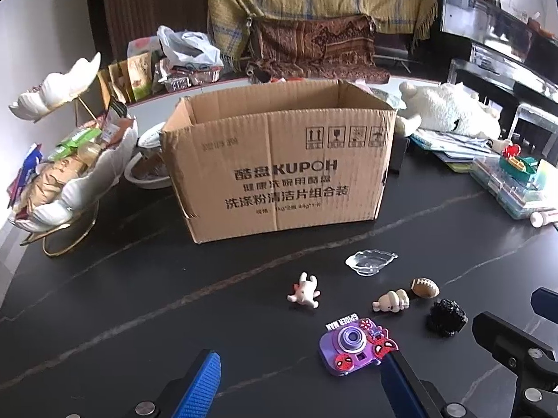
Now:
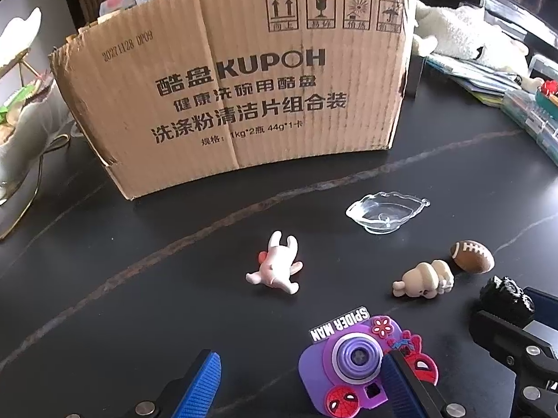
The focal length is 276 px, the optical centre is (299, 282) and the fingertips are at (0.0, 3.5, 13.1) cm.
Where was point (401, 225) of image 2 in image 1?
[380, 269]
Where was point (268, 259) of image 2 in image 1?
[300, 287]
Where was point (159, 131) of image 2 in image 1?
[230, 201]
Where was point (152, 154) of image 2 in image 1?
[222, 215]
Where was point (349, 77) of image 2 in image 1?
[351, 176]
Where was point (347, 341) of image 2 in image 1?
[346, 329]
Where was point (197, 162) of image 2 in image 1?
[250, 224]
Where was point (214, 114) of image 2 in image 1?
[267, 195]
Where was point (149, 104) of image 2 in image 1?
[227, 183]
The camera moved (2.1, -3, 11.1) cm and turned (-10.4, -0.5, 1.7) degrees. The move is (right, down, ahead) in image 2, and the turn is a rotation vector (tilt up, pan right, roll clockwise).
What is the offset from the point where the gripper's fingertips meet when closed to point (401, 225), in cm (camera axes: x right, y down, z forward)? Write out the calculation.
In image 1: (380, 269)
Lens distortion: too large to triangulate
Depth by eye ≈ 17.7 cm
Right of the camera ≈ 7.0 cm
Down from the camera ≈ -3.9 cm
Offset = (right, down, depth) − fingertips = (7.0, -3.9, 17.7) − (0.0, 3.5, 13.1) = (7.0, -7.4, 4.6) cm
Is that point where the fingertips would close? no
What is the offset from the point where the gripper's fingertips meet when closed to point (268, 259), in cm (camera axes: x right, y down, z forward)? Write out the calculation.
In image 1: (300, 287)
Lens distortion: small
With the camera's turn undone = (300, 287) rotated by (10.4, 0.5, -1.7) degrees = (302, 236)
Disparity in x = 302 − 268 = 34 px
Pixels from centre = 302 − 299 = 3 px
Depth = (focal length × move right − pixels from centre × move ahead) ÷ disparity = (276 × 2.1 − 3 × 11.1) ÷ 34 = (579.6 − 33.3) ÷ 34 = 546.3 ÷ 34 = 16.1 cm
Right of the camera = (x − centre x) × depth ÷ focal length = (268 − 299) × 16.1 ÷ 276 = -1.8 cm
Down from the camera = (y − centre y) × depth ÷ focal length = (259 − 282) × 16.1 ÷ 276 = -1.3 cm
Offset = (right, down, depth) − fingertips = (-1.8, -1.3, 16.1) − (0.0, 3.5, 13.1) = (-1.8, -4.8, 3.0) cm
Is that point where the fingertips would close? no
